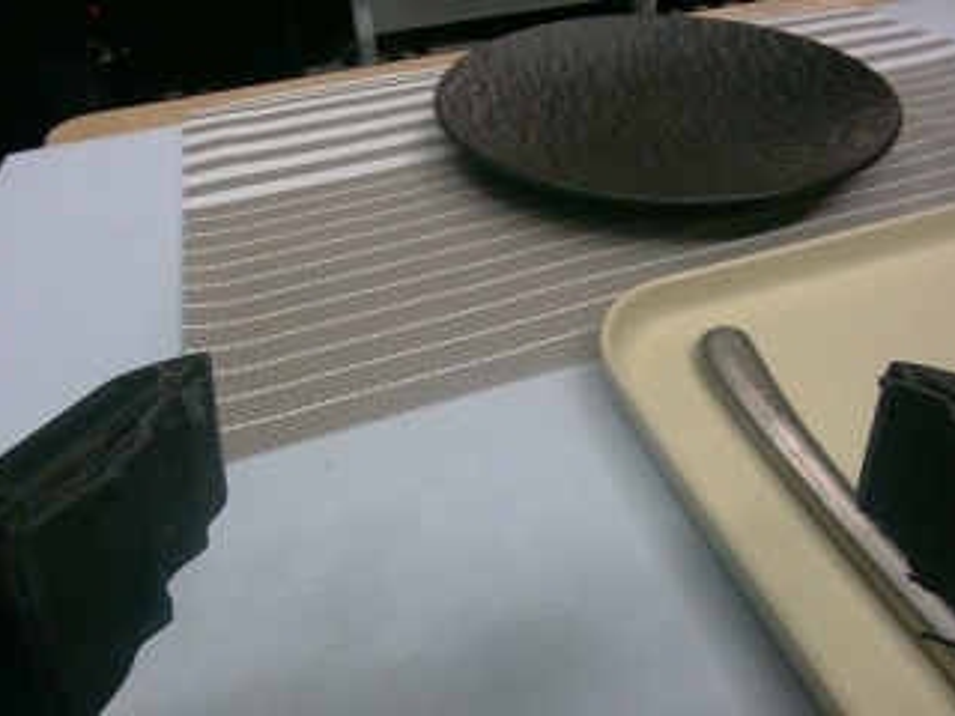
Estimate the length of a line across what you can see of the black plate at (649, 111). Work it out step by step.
Actual span ≈ 20.1 cm
Edges: (436, 97), (898, 122)
Span in pixels = √((898 − 436)² + (122 − 97)²) = 463 px
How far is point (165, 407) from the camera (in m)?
0.077
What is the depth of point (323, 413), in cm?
19.7
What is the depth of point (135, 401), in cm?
7.6
